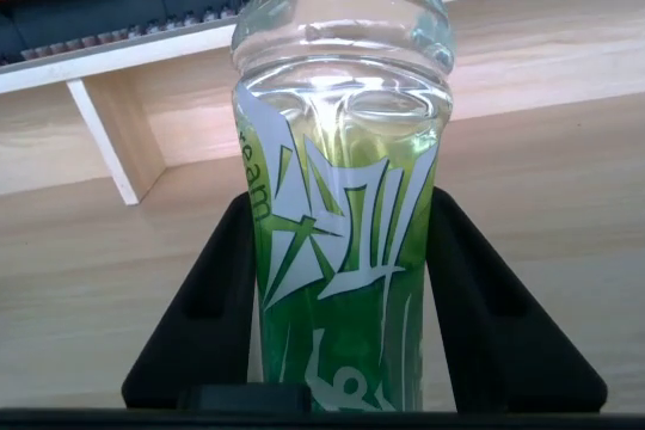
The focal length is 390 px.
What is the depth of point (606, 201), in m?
0.320
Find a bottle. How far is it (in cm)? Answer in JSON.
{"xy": [342, 61], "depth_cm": 9.0}
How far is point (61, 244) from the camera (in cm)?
42.5
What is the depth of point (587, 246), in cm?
28.3
